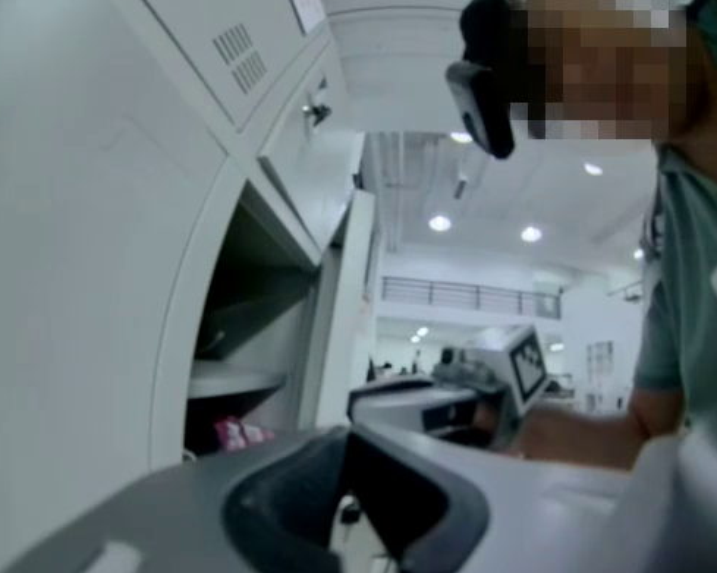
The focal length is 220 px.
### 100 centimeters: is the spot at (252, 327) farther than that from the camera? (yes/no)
No

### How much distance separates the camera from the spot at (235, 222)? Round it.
~27 centimeters

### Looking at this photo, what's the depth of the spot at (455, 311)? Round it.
~609 centimeters

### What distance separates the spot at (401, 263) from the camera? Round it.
~674 centimeters

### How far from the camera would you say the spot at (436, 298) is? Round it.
~627 centimeters

